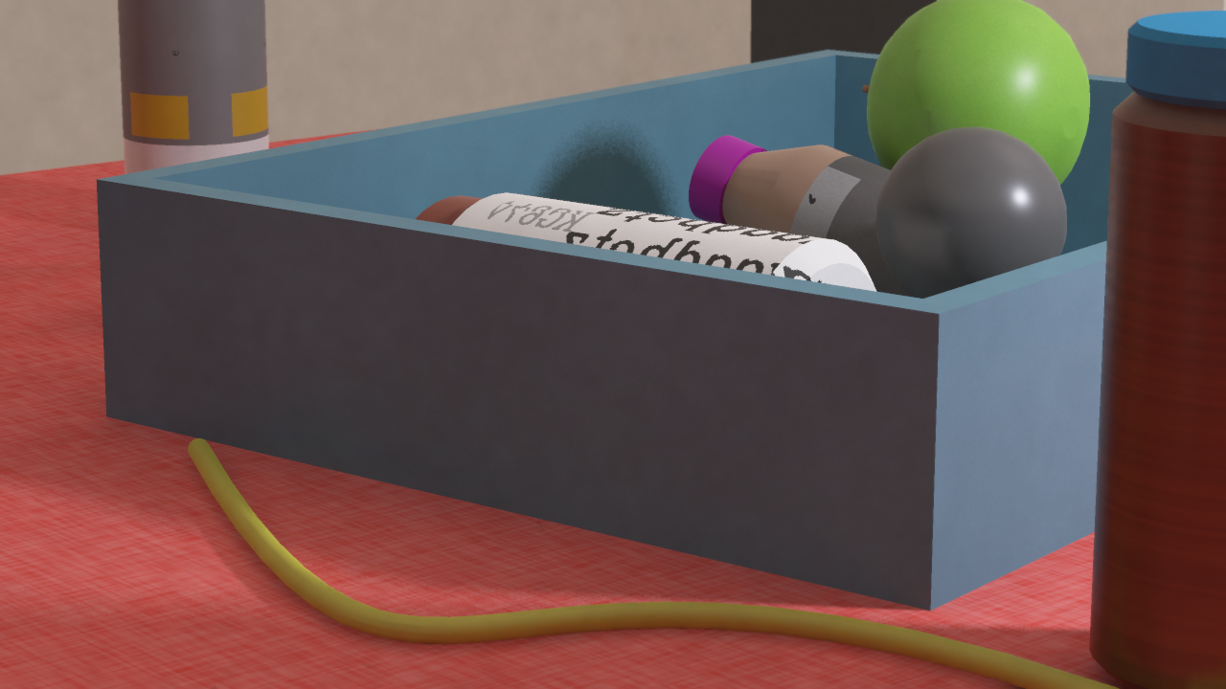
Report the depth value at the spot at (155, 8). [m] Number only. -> 1.109
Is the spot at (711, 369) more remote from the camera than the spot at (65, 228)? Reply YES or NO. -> NO
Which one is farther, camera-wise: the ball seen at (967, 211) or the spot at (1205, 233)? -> ball seen at (967, 211)
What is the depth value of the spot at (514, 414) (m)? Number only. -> 0.751
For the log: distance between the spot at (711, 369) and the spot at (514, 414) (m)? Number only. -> 0.070
